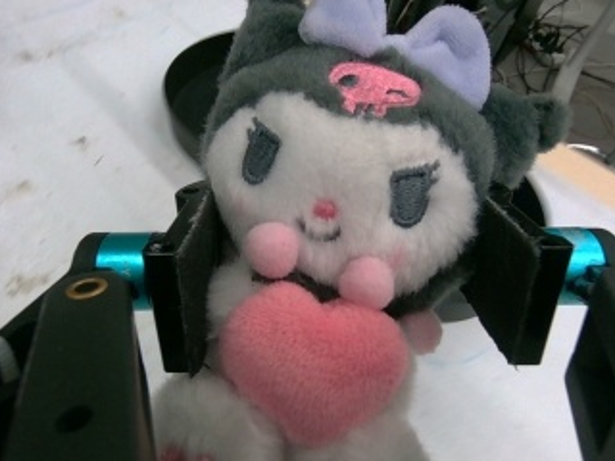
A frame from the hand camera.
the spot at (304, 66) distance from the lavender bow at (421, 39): 3.0 centimetres.
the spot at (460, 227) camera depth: 9.4 centimetres.
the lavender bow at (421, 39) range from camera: 9.9 centimetres.
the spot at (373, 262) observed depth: 8.8 centimetres.
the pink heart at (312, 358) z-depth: 7.8 centimetres.
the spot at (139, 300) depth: 8.1 centimetres.
